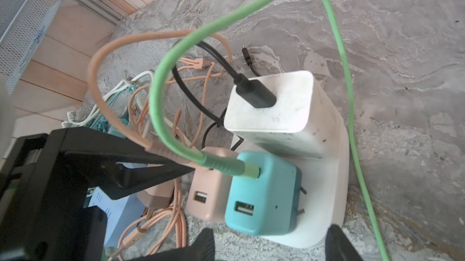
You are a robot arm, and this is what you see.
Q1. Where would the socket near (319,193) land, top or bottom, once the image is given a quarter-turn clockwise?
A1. Bottom.

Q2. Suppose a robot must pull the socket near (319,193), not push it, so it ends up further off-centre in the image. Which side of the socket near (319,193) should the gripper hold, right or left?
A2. Right.

